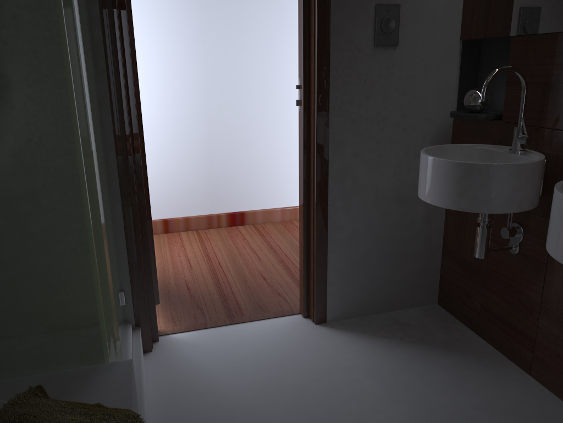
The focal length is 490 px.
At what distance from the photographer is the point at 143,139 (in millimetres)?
2032

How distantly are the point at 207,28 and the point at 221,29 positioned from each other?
94 millimetres

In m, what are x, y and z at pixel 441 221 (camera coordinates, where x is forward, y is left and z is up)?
(2.36, -0.77, -0.05)

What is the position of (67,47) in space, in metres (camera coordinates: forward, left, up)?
(1.05, 0.46, 0.35)

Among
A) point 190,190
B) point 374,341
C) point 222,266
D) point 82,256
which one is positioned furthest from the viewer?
point 190,190

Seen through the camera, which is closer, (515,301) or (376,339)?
(515,301)

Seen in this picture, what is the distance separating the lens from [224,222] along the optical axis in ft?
12.1

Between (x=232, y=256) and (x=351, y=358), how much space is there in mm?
1301

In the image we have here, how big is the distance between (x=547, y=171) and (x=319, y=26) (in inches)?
39.8

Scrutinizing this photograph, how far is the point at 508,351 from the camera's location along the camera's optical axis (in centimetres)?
201

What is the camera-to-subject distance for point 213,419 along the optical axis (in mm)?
1703

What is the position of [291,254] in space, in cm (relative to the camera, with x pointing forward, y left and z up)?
(317, -6, -28)

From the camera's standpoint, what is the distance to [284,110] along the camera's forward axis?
3.61 m

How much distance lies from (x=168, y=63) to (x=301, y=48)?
156 centimetres

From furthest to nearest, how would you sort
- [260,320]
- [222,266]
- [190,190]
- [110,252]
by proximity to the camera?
[190,190], [222,266], [260,320], [110,252]

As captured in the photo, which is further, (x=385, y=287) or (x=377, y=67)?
(x=385, y=287)

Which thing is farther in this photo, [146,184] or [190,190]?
[190,190]

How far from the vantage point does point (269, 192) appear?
3.76 metres

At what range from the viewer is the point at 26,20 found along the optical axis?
102cm

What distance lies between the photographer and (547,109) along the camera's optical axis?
5.60ft

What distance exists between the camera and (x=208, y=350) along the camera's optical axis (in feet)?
6.96

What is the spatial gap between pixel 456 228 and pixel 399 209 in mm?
283

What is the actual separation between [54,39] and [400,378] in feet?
5.39
